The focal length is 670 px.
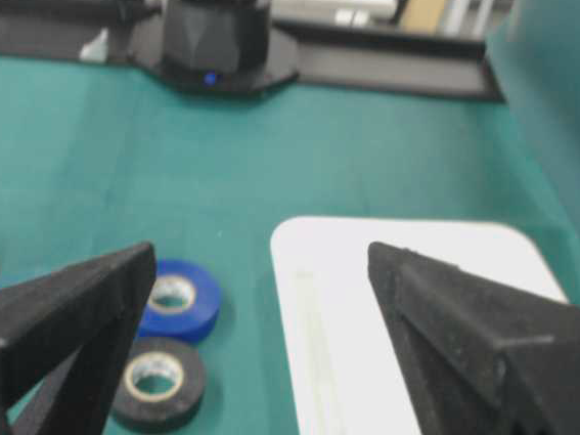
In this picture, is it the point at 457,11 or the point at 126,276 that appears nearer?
the point at 126,276

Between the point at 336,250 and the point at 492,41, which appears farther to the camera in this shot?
the point at 492,41

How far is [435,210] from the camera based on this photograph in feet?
2.064

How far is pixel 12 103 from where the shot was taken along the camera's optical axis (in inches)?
26.04

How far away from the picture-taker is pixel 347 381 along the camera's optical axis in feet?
1.516

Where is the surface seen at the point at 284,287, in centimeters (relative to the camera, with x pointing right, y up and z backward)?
(-0.4, -4.9, -47.1)

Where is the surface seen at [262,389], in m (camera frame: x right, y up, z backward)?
(-0.019, -0.116, -0.446)

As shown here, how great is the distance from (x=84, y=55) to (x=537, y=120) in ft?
1.647

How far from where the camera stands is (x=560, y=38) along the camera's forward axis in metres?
0.713

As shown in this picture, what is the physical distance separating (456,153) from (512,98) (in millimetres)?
135

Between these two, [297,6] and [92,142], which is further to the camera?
[297,6]

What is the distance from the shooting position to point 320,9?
1.178m

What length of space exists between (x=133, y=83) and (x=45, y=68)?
3.83 inches

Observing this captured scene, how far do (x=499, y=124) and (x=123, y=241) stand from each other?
18.36 inches

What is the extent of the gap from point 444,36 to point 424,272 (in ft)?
2.754

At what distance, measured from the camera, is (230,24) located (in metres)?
0.700

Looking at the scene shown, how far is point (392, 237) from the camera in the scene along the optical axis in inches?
21.29

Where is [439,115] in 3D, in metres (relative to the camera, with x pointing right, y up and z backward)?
(0.172, 0.118, -0.773)

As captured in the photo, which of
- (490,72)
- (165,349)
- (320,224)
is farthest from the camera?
(490,72)

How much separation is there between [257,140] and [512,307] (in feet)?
1.916

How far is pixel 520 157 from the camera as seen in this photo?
0.727 meters

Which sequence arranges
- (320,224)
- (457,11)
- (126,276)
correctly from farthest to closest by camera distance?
1. (457,11)
2. (320,224)
3. (126,276)

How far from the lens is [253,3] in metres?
0.713
